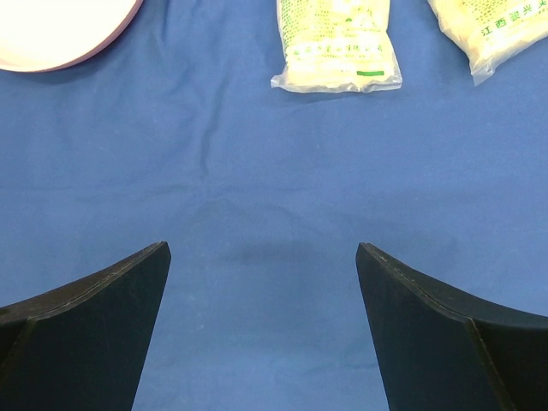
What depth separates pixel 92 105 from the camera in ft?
0.89

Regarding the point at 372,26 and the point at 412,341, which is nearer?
the point at 412,341

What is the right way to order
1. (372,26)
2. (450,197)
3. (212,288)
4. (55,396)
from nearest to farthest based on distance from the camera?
(55,396), (372,26), (450,197), (212,288)

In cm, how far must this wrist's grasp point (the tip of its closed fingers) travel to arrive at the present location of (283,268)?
10.4

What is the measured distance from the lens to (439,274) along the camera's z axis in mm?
234

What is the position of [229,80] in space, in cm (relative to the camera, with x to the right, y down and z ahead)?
(-3.6, -9.9, 25.5)

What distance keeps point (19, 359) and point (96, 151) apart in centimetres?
24.1

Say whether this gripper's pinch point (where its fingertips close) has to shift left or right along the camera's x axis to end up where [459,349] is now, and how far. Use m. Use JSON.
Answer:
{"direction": "right", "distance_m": 0.044}

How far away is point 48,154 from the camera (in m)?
0.28

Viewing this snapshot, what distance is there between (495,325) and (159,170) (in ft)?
0.81

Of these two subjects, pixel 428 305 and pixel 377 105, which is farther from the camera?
pixel 377 105

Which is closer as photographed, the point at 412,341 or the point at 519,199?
the point at 412,341

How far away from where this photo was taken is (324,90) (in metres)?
0.23

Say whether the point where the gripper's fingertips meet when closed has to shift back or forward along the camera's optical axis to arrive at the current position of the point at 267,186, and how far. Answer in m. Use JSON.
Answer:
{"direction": "forward", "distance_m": 0.102}

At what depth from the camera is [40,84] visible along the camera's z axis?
27.8 cm

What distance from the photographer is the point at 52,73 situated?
0.28 m

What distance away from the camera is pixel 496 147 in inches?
8.99

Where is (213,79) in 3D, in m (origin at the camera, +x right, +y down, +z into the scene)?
(-0.048, -0.100, 0.256)

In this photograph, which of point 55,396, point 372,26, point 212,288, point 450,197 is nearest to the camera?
point 55,396

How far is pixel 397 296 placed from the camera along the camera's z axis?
10.1cm

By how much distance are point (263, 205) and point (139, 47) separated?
0.16 m

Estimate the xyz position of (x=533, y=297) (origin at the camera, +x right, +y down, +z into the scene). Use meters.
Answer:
(0.175, 0.060, 0.225)

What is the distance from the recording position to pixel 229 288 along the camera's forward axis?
0.840 feet

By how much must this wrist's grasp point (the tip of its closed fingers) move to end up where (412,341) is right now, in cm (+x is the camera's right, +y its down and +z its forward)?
(4.4, 1.7, -5.8)

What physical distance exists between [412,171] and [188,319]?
201mm

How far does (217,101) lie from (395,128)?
0.438 feet

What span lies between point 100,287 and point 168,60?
22.1 cm
